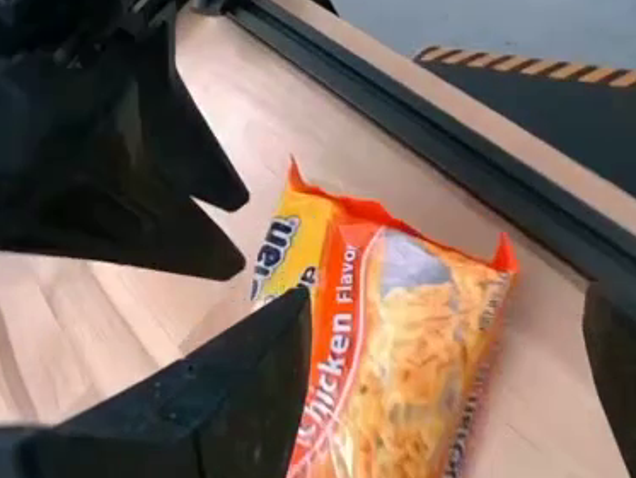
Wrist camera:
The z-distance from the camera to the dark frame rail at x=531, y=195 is 219 millimeters.
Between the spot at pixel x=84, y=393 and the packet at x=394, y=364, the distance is 191 millimeters.
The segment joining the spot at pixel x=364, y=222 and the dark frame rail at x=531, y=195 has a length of 70 millimeters.
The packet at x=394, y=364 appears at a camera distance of 191 millimeters.
